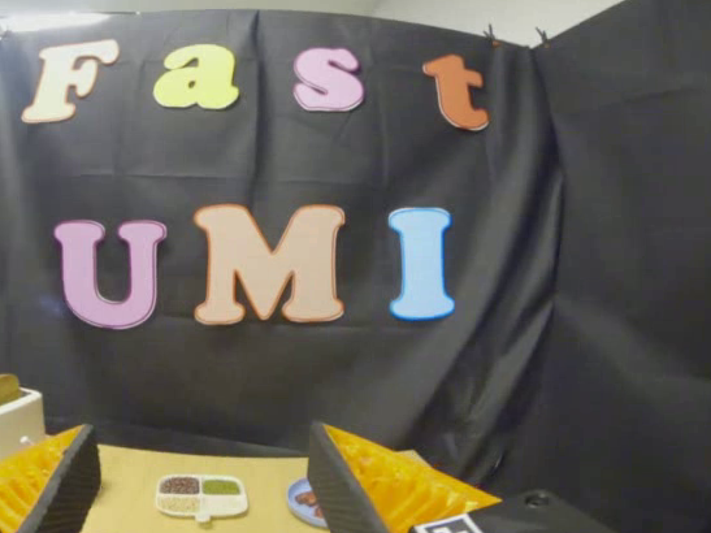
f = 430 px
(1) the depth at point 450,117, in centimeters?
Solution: approx. 108.3 cm
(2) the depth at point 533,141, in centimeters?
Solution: approx. 106.4 cm
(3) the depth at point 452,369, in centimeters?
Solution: approx. 97.4 cm
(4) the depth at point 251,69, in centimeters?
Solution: approx. 100.9 cm
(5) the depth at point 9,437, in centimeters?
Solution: approx. 49.4 cm
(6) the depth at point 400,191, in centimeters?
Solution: approx. 103.4 cm
